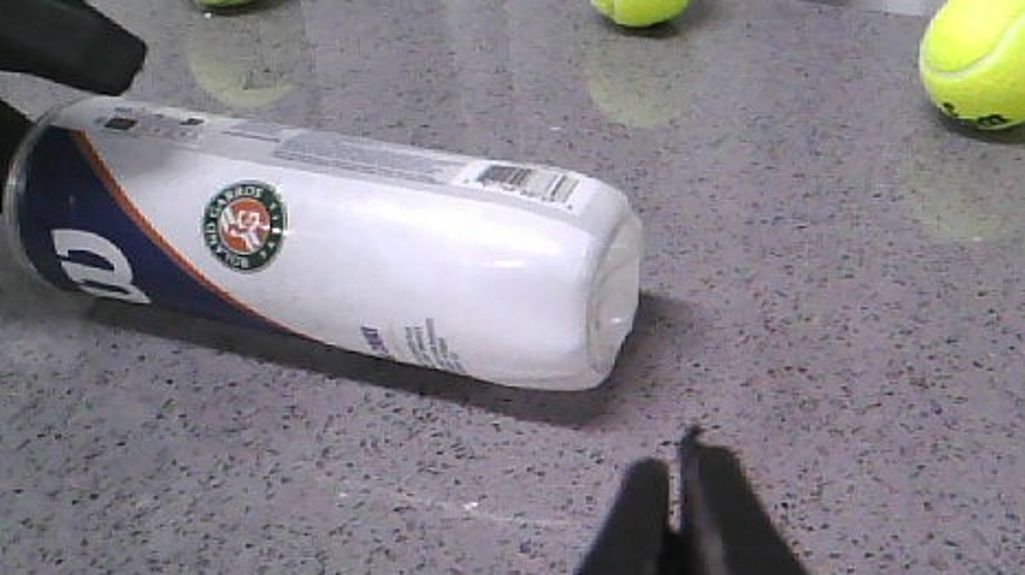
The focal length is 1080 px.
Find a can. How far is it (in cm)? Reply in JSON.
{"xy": [490, 271], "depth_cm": 33.1}
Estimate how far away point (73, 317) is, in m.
0.402
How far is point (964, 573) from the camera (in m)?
0.308
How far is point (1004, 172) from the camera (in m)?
0.495
